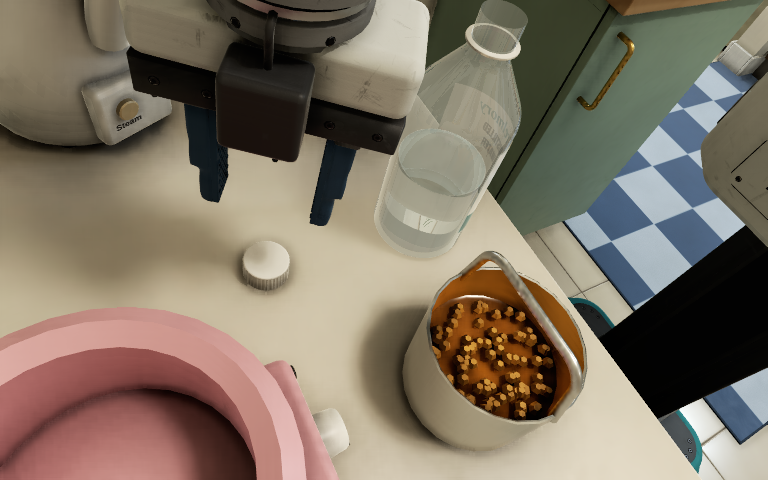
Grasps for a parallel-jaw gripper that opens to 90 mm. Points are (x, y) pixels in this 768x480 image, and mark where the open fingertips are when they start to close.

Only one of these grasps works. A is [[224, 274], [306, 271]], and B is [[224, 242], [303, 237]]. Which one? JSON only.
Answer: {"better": "A", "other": "slips"}

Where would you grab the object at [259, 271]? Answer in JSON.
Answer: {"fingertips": [[226, 268], [303, 270]]}

